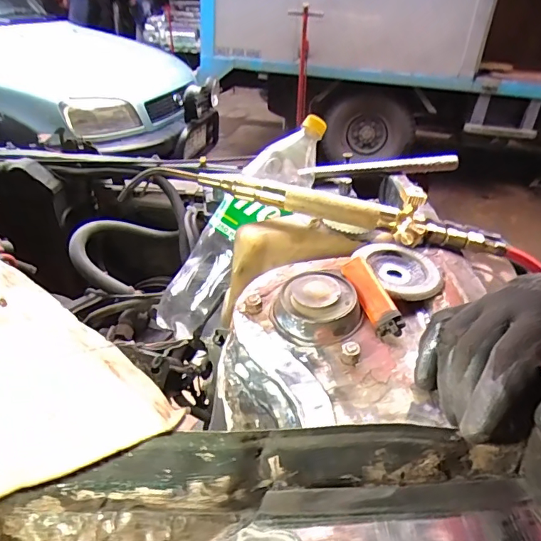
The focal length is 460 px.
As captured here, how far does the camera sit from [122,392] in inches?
6.31

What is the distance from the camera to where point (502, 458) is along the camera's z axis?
0.28 m

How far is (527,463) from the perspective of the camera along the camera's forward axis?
0.27m

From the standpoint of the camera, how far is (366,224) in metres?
0.50

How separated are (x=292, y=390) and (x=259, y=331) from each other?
0.200 ft

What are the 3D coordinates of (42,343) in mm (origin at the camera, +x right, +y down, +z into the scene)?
(-85, 27, 172)

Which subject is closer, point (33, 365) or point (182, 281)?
point (33, 365)

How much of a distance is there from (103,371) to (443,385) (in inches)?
9.20

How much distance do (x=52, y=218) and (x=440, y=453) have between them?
2.332 ft

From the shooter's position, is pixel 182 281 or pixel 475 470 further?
pixel 182 281

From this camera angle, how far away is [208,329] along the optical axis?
1.983ft

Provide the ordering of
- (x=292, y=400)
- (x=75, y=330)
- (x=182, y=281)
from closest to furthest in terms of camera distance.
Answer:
(x=75, y=330), (x=292, y=400), (x=182, y=281)

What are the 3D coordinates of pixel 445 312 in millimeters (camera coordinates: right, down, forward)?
(129, 31, 343)

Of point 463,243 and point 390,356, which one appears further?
point 463,243

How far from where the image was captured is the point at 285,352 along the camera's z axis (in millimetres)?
368

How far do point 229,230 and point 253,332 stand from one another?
0.735ft

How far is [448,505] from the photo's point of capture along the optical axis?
0.28m

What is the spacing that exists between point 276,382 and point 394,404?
88mm

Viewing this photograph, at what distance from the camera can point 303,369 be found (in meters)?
0.36

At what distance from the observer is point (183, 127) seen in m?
2.57

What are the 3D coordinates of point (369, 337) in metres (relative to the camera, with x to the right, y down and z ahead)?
(0.081, 0.054, 0.380)

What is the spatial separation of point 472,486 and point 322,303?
0.529 feet

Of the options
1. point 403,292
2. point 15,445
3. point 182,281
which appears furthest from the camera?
point 182,281
